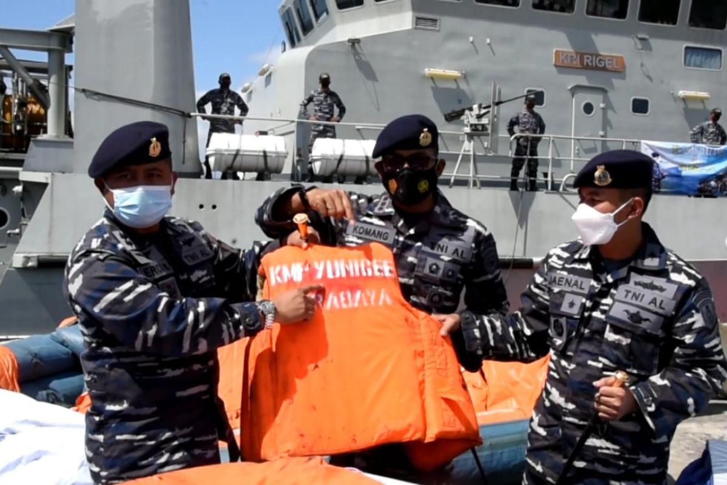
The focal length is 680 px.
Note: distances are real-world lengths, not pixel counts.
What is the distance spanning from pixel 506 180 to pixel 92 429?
6.41 meters

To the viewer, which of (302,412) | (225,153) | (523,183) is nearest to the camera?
(302,412)

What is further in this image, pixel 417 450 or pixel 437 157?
pixel 437 157

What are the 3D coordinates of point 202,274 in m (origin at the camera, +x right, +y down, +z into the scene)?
(-0.43, 0.08, 1.81)

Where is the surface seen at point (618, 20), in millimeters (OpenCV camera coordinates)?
(3064, -2670, 8156)

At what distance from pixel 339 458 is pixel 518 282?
15.7 feet

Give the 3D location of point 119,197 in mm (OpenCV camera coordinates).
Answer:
(-604, -110, 1675)

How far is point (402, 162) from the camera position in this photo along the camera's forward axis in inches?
77.4

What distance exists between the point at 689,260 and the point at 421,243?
5935mm

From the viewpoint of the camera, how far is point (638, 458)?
171 cm

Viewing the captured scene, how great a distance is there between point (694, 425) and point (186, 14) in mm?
4905

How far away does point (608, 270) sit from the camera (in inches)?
71.0

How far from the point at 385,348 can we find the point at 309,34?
7.61 m

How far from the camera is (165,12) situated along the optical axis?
5438 mm

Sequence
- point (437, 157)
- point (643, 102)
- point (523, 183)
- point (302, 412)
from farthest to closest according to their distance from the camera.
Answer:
point (643, 102)
point (523, 183)
point (437, 157)
point (302, 412)

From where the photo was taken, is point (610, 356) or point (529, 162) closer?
point (610, 356)

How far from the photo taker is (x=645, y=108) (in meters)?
8.32

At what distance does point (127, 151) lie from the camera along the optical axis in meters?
1.65

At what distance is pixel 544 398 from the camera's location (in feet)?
6.23

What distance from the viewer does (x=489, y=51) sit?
7.70m

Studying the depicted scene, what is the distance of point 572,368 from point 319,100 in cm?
533

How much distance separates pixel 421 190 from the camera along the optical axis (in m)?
1.96

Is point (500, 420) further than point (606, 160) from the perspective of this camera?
Yes
